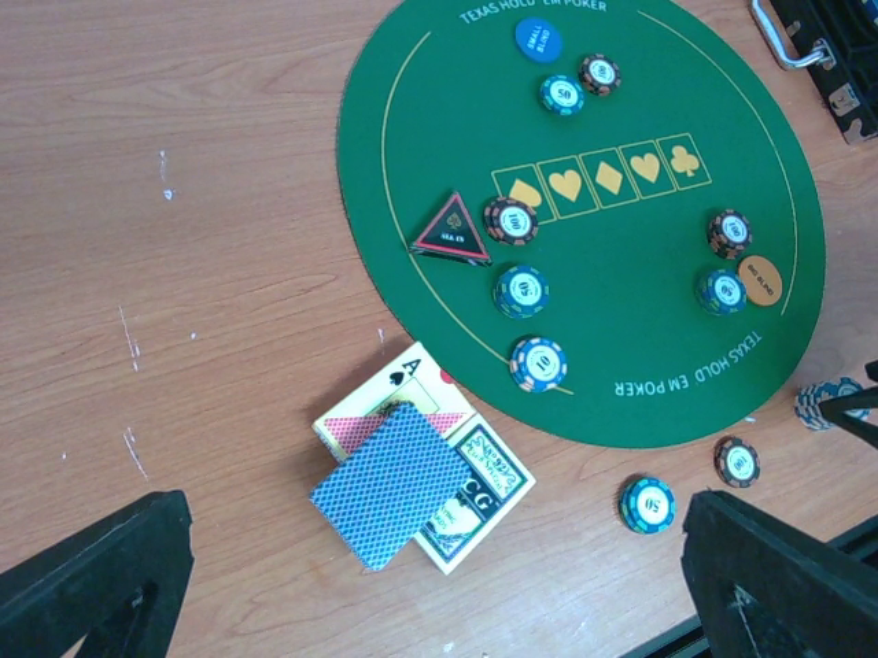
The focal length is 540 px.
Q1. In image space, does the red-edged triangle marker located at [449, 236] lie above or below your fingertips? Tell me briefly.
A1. The red-edged triangle marker located at [449, 236] appears above the fingertips in the image.

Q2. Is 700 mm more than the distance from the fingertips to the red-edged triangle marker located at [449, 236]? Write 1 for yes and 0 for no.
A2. 1

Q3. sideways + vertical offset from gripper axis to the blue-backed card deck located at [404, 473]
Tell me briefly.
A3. Move 21 mm left and 153 mm down.

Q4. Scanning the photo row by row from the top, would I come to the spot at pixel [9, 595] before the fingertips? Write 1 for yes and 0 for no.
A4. 0.

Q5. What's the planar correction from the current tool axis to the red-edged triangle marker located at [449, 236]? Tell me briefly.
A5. You'd move 9 mm right and 37 mm down.

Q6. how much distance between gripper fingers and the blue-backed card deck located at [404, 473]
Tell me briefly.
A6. I'd put it at 252 mm.

